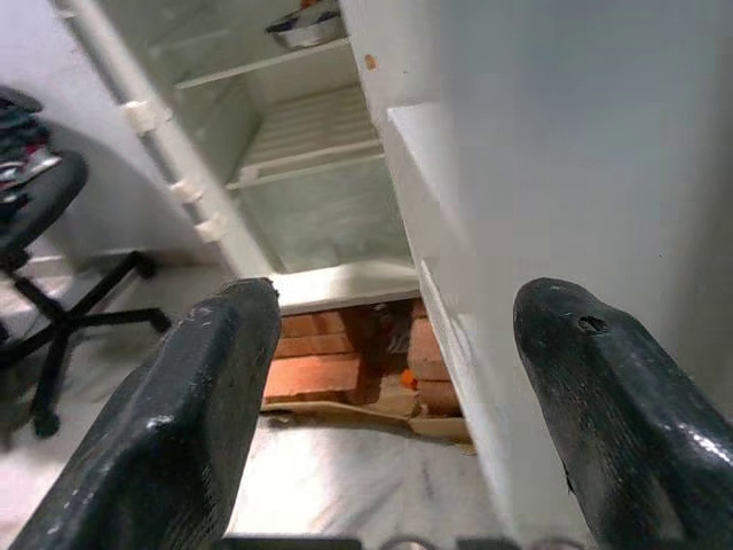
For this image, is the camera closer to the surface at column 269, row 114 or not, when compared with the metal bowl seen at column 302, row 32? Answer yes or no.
No
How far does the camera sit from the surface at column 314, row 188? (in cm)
The surface at column 314, row 188 sits 82.1 centimetres from the camera.
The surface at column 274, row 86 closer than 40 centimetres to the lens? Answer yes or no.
No
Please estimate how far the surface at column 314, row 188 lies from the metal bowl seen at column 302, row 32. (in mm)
The vector from the surface at column 314, row 188 to the metal bowl seen at column 302, row 32 has a length of 256 millimetres.
